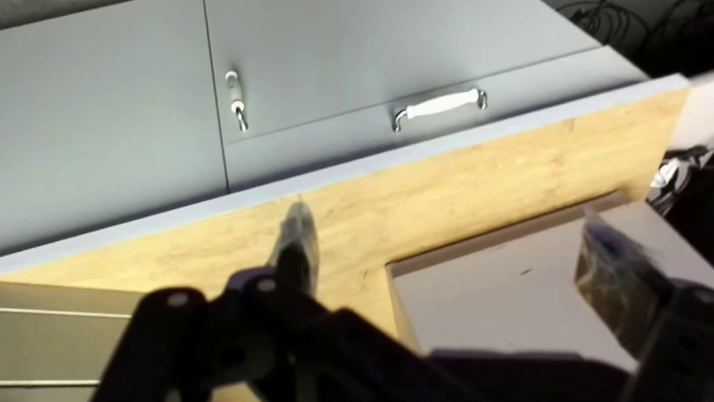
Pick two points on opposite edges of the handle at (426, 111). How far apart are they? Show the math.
Actual span ≈ 13.4 cm
Edges: (394, 120), (486, 96)
Apparent span = √((486 - 394)² + (120 - 96)²) = 95 px
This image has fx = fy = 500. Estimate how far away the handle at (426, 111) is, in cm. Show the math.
Depth = focal length × actual span / apparent span = 500 × 13.4 / 95 = 70.5 cm
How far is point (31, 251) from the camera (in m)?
0.582
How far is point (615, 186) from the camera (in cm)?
75.2
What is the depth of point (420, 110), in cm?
68.1
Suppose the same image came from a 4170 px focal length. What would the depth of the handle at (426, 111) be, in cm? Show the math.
Depth = focal length × actual span / apparent span = 4170 × 13.4 / 95 = 588.2 cm
